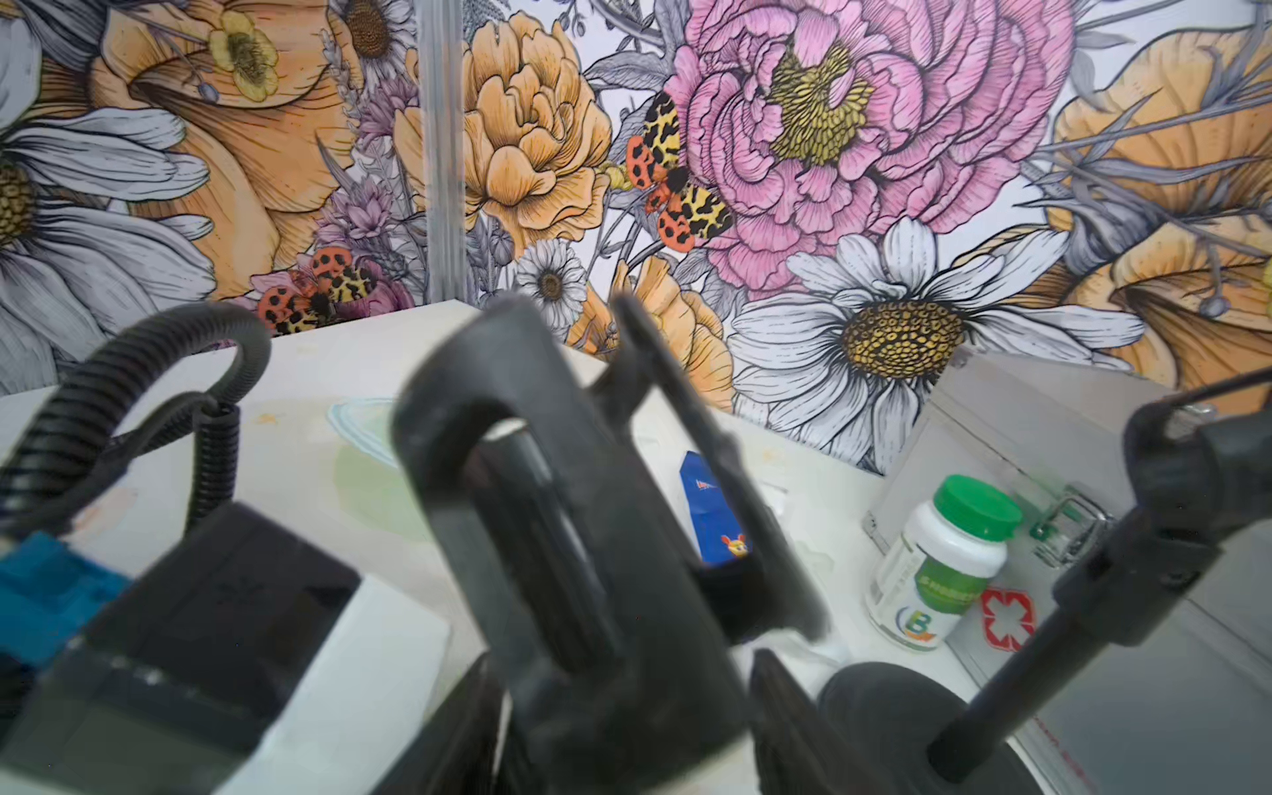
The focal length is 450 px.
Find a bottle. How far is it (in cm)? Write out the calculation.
Location: (947, 556)
Edge pixels: (885, 632), (996, 488)
Size in the image = sqrt((996 - 885)^2 + (632 - 488)^2) = 182 px
Actual size ≈ 10.9 cm
Distance from the camera = focal length * actual size / size in the image = 450 * 10.9 / 182 = 27.0 cm
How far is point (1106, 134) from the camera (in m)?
0.34
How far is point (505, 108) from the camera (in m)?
0.58
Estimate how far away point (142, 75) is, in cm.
38.5
